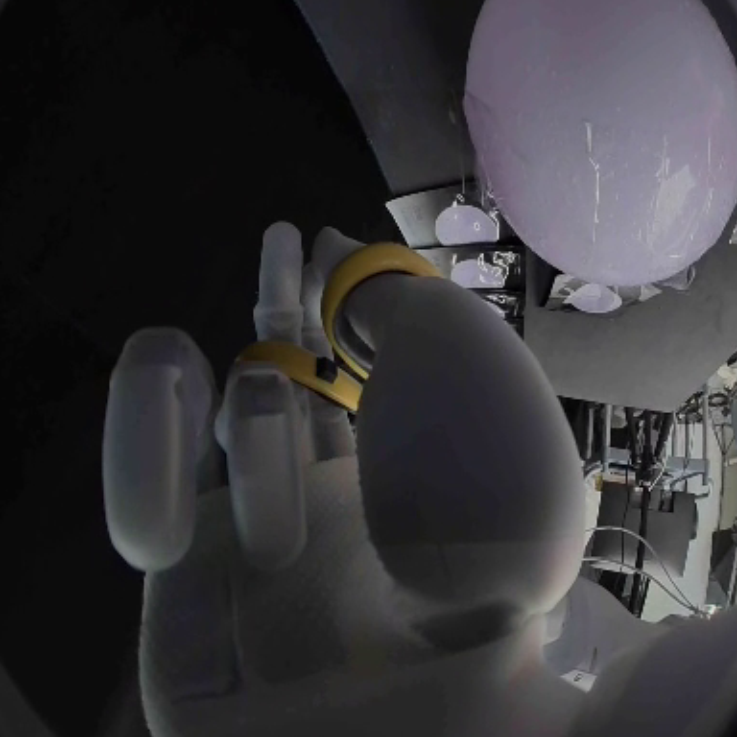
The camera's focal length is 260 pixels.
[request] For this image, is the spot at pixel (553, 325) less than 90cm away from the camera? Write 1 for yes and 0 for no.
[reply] 1
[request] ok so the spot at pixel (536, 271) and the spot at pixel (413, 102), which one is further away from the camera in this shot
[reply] spot at pixel (536, 271)
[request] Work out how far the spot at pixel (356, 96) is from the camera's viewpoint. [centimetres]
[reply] 21.0
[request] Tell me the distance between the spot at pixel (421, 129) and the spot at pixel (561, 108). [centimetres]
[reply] 19.2
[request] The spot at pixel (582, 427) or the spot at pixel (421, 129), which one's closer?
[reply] spot at pixel (421, 129)
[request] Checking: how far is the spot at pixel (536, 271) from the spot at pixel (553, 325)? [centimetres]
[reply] 12.3
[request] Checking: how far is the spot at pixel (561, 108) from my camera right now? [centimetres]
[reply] 6.7
